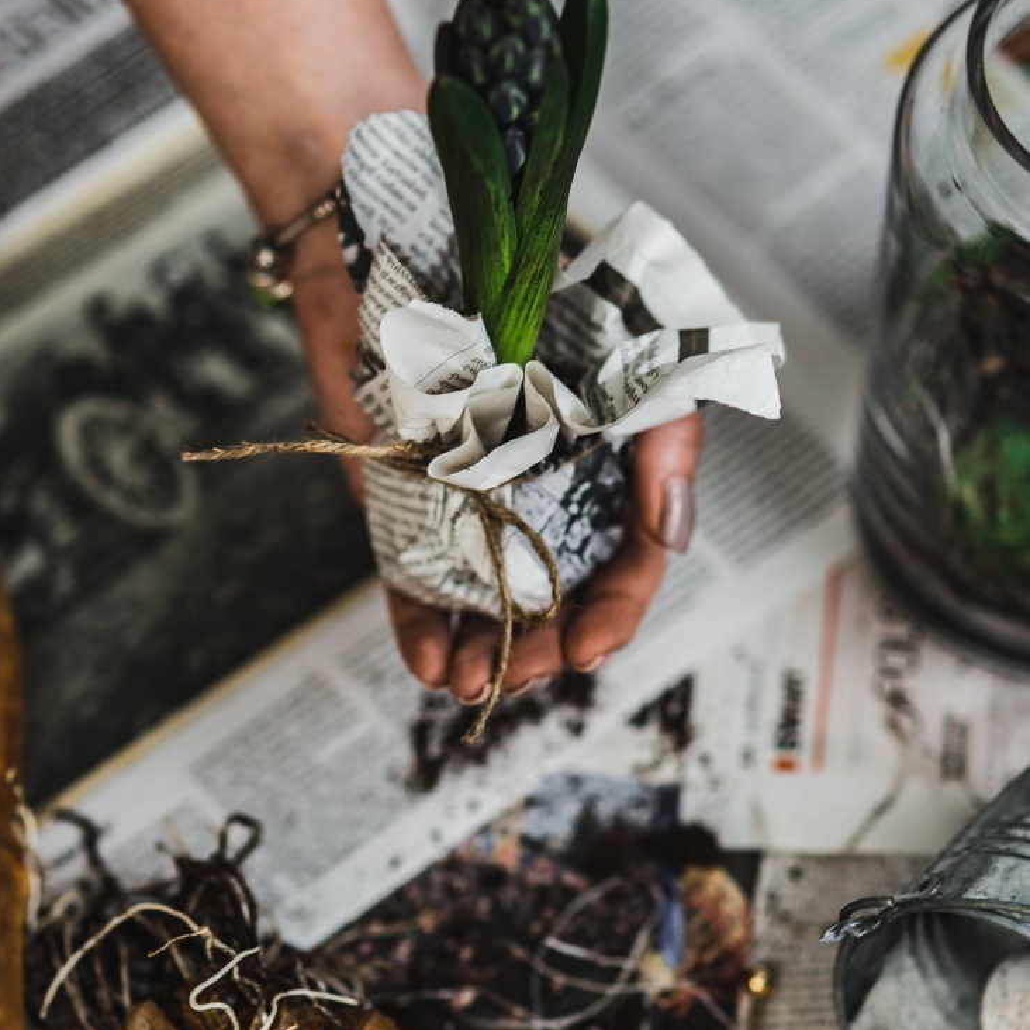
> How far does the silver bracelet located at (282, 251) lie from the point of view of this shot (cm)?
The depth is 52.0 centimeters.
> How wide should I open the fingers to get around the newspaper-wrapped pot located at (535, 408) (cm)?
Around 10.8 centimeters across.
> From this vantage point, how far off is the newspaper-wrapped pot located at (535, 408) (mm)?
430 millimeters or so.
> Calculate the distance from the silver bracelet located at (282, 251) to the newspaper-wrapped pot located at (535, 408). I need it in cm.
My estimate is 12.2 centimeters.
